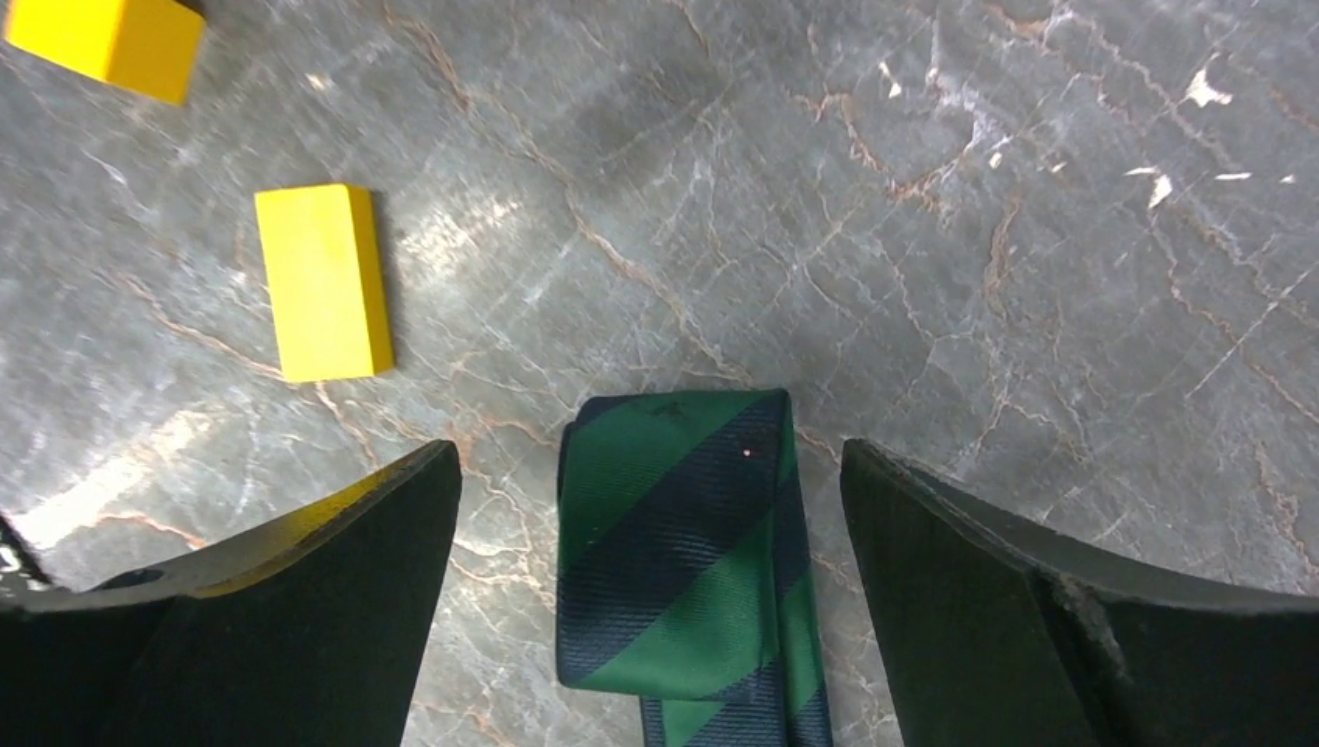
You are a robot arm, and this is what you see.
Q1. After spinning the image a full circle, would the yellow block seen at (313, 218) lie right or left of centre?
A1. left

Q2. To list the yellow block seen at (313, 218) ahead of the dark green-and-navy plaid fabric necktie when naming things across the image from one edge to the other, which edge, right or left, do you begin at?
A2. left

